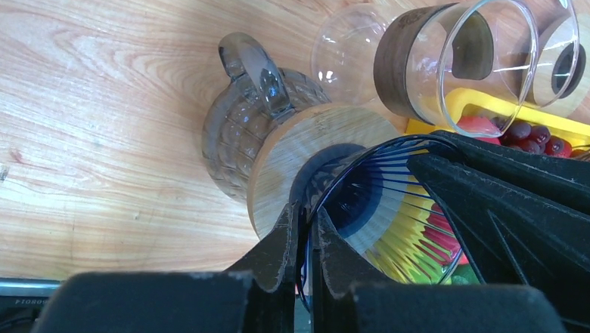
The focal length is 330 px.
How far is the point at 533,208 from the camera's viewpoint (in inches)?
4.48

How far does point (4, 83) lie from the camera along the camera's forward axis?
19.8 centimetres

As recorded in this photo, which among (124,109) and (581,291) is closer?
(581,291)

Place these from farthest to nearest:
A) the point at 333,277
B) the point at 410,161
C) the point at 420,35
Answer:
the point at 420,35, the point at 410,161, the point at 333,277

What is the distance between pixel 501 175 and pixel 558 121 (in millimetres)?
267

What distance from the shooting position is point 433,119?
0.179 m

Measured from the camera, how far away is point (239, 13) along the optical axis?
0.235 m

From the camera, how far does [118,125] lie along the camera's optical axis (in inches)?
8.96

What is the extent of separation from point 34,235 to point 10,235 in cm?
1.2

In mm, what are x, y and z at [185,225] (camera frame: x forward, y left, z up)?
(269, 89, -48)

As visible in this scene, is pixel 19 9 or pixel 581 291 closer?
pixel 581 291

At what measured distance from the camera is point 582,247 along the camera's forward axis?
0.102m

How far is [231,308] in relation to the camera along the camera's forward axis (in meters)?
0.031

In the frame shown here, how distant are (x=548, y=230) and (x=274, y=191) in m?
0.111

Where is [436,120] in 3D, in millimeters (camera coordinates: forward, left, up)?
(178, -78, 26)

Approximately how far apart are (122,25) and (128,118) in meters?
0.060

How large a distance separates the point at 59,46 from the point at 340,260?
0.716 ft

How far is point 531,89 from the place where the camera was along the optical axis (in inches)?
13.61

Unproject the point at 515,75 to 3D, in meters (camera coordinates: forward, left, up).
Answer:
(0.183, -0.128, 0.053)

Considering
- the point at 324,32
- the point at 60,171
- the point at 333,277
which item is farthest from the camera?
the point at 324,32

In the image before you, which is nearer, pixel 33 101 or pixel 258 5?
pixel 33 101

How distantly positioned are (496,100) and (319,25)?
0.466 feet

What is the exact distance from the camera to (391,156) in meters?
0.154
